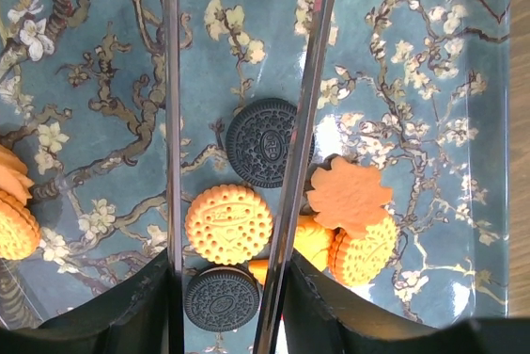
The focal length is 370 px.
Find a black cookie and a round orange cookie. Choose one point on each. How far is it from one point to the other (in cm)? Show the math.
Black cookie: at (258, 136), depth ≈ 18.5 cm
Round orange cookie: at (228, 218), depth ≈ 20.3 cm
Difference in the image plane ≈ 4.5 cm
Depth difference = 20.3 − 18.5 = 1.8 cm
Distance = √(difference in the image plane² + depth difference²) = √(4.5² + 1.8²) = 4.8 cm
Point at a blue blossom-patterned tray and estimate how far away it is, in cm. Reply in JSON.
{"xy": [57, 75], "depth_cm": 17.8}
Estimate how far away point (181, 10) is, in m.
0.17
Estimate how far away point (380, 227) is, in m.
0.21
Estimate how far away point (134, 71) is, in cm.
18.0
